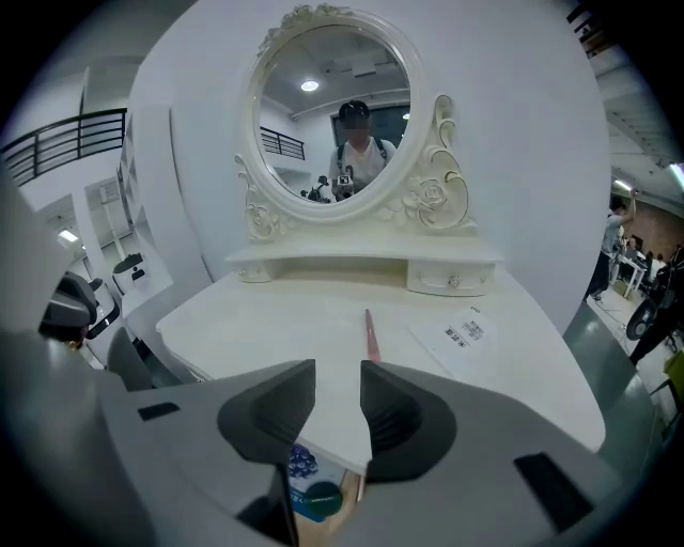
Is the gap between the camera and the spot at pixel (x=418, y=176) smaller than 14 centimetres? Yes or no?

no

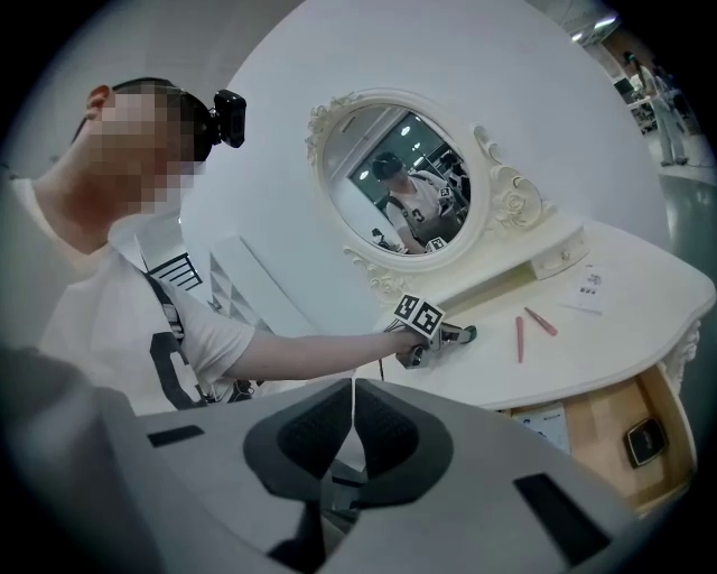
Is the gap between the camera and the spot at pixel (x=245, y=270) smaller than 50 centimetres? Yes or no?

no

